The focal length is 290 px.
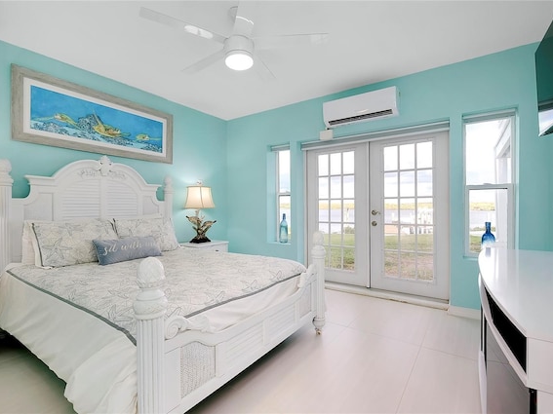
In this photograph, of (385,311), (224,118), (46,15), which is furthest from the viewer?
(224,118)

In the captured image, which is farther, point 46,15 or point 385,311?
point 385,311

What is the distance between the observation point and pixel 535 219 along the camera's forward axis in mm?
2472

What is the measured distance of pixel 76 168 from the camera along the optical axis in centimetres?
280

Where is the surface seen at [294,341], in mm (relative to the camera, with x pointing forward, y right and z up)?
(2347, 145, -1106)

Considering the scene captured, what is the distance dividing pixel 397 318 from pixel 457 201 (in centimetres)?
131

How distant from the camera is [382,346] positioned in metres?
2.25

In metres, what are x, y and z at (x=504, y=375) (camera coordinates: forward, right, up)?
(1.12, 0.90, -0.66)

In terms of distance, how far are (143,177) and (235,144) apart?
1551mm

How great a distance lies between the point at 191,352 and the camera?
137 centimetres

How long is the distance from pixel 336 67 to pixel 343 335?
2548mm

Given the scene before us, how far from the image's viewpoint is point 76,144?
2.86 m

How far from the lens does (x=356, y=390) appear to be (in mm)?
1721

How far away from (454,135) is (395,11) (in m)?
1.40

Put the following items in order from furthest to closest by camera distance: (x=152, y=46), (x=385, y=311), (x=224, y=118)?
1. (x=224, y=118)
2. (x=385, y=311)
3. (x=152, y=46)

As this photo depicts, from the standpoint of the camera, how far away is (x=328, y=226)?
3948 mm

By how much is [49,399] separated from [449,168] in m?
3.78

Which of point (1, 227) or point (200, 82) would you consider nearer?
point (1, 227)

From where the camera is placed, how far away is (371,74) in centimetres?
303

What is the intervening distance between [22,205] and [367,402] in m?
3.05

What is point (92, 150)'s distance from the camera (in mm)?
2975

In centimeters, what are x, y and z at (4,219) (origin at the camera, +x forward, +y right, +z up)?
(236, -224, -10)
